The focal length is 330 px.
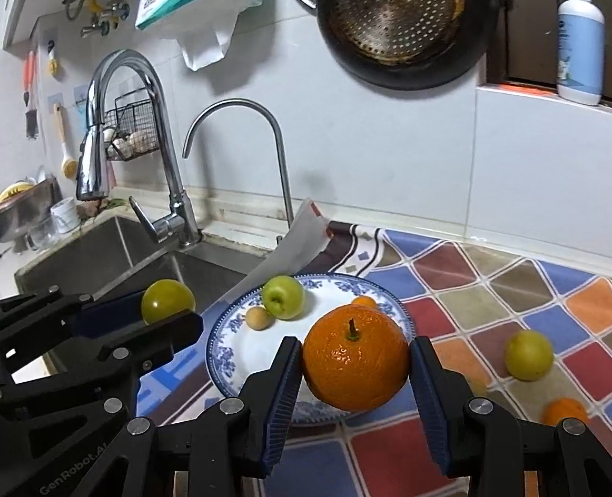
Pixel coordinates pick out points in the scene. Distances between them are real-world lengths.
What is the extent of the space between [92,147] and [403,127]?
1.309 feet

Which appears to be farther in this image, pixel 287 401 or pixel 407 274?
pixel 407 274

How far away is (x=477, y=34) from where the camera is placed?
0.261 meters

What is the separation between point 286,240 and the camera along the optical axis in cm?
43.0

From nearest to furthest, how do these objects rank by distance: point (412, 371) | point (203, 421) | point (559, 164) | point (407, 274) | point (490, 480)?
point (490, 480) → point (203, 421) → point (412, 371) → point (559, 164) → point (407, 274)

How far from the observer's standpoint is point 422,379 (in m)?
0.089

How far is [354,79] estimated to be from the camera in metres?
0.394

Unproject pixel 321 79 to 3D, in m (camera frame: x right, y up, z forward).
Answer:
(0.015, 0.242, 0.420)

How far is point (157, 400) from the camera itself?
29.9 cm

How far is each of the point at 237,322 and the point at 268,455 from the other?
1.019 feet

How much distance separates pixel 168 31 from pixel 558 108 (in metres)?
0.594

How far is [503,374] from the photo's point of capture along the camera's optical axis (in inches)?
10.03

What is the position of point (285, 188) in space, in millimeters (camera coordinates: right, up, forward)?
(-28, 79, 425)

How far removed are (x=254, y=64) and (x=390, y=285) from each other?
0.407 meters

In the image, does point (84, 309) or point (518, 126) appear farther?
point (518, 126)

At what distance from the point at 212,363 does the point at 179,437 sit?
25.6 cm

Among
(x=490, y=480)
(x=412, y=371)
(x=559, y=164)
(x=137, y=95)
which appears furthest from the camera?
(x=137, y=95)

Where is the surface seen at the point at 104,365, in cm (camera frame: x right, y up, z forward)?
(-8.0, -4.3, 10.2)

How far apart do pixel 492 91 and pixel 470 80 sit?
0.029 m

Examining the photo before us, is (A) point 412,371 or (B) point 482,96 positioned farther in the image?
(B) point 482,96

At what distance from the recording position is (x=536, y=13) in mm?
258

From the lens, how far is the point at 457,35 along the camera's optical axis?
26.3 cm

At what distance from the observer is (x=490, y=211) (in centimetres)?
37.2
